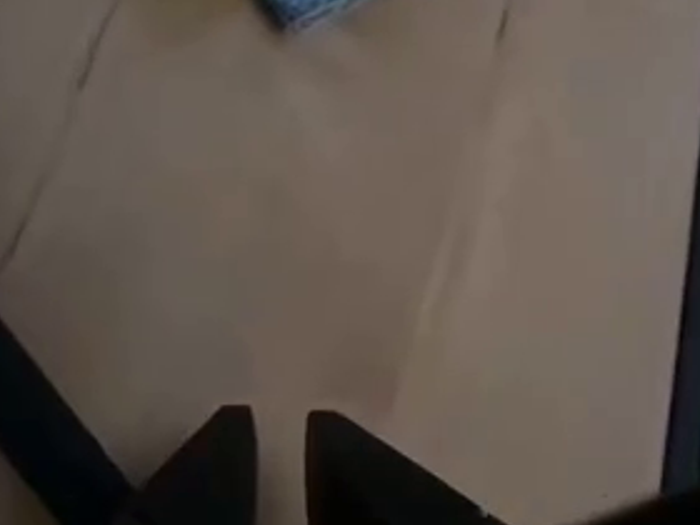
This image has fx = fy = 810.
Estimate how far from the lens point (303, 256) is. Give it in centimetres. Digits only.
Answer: 11.7
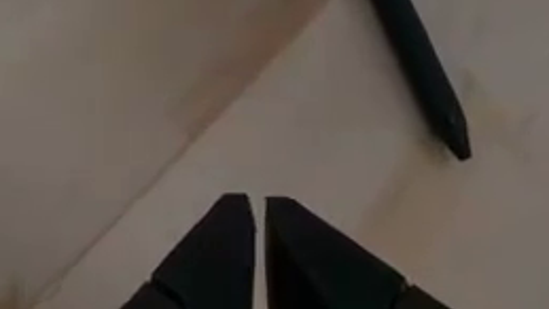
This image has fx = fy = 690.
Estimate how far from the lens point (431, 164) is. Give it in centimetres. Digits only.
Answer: 20.9
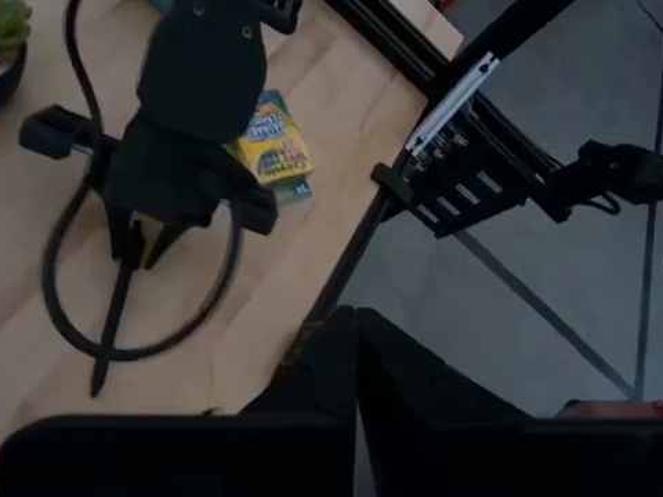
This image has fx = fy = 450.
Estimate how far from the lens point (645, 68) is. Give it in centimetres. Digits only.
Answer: 352.3
